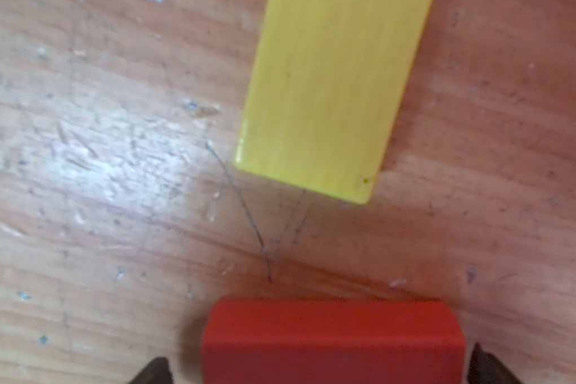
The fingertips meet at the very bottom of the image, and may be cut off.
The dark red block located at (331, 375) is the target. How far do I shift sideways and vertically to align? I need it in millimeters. The move is 1 millimetre right and 9 millimetres up.
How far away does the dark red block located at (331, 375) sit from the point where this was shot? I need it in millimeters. Maybe 86 millimetres.
